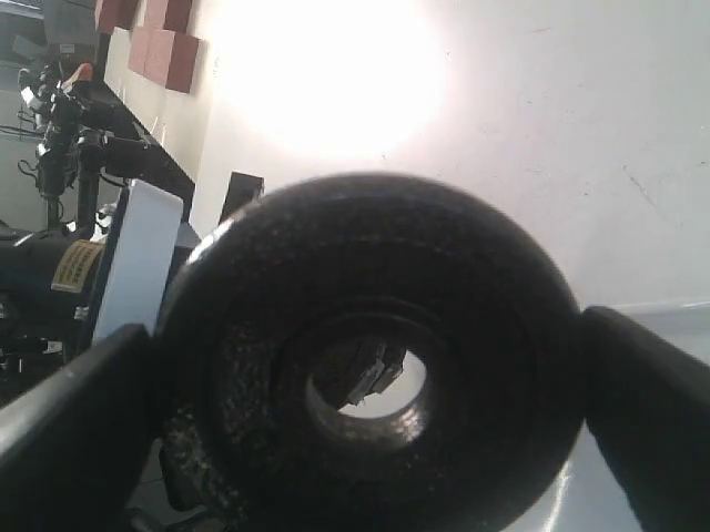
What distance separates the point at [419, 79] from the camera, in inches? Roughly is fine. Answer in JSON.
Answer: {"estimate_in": 21}
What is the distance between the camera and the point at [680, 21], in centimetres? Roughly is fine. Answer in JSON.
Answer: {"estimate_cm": 34}
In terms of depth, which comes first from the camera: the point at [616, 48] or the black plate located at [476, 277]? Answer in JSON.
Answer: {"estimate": "black plate located at [476, 277]"}
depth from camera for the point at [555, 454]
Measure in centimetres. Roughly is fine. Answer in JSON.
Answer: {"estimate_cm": 10}
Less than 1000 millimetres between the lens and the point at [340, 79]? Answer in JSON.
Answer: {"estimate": true}
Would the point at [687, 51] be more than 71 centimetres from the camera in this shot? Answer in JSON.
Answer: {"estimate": false}
